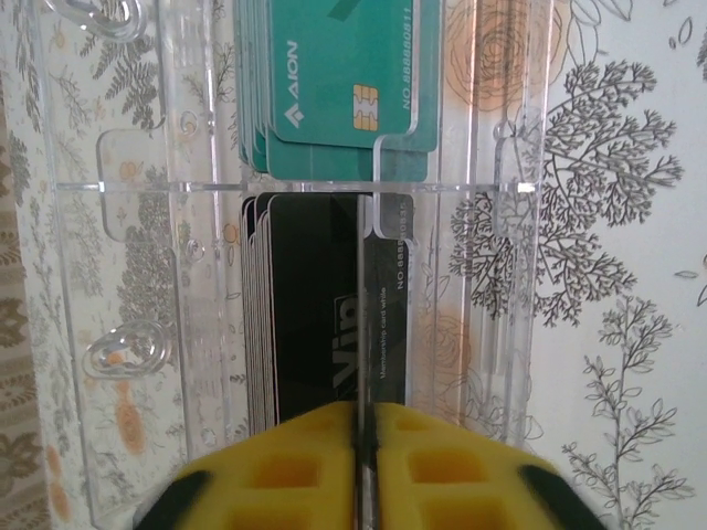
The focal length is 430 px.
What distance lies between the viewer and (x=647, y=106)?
119mm

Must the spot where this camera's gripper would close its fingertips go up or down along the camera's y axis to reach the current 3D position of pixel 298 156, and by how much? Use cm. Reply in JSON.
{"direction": "up", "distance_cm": 5.9}

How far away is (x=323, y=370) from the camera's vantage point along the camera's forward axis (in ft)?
0.352

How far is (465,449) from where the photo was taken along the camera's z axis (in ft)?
0.228

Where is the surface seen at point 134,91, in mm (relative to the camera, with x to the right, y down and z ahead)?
(-129, -101, 246)

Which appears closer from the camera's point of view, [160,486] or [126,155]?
[126,155]

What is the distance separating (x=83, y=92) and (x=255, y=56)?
0.816ft

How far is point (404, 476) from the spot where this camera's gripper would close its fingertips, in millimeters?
32

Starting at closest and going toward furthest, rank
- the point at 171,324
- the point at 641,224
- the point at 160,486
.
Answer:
the point at 641,224, the point at 171,324, the point at 160,486

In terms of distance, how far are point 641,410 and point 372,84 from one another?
0.411ft

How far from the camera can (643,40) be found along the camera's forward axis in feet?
0.387

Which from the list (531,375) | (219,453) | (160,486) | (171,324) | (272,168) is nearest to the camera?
(219,453)

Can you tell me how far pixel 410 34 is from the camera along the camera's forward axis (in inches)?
4.53

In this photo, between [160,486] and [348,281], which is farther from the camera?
[160,486]

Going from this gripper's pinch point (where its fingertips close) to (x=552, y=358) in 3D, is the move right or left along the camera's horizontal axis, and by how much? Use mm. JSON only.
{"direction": "right", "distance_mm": 64}

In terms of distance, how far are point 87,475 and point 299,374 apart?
0.362m

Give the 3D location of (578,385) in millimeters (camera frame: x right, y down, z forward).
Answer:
(72, 39, 140)

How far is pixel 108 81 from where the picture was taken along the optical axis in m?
0.259

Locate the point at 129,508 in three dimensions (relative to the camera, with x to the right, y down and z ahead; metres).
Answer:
(-0.173, 0.185, 0.324)

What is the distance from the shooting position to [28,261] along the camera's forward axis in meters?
0.361

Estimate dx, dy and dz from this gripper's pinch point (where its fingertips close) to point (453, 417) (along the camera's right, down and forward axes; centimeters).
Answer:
(3.5, 2.5, 7.2)

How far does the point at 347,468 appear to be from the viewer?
2.54 inches

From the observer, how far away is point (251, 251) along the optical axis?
10.3cm

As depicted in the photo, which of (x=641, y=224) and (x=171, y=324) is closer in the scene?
(x=641, y=224)

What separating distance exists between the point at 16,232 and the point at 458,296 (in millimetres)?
430

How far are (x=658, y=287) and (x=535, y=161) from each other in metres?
0.052
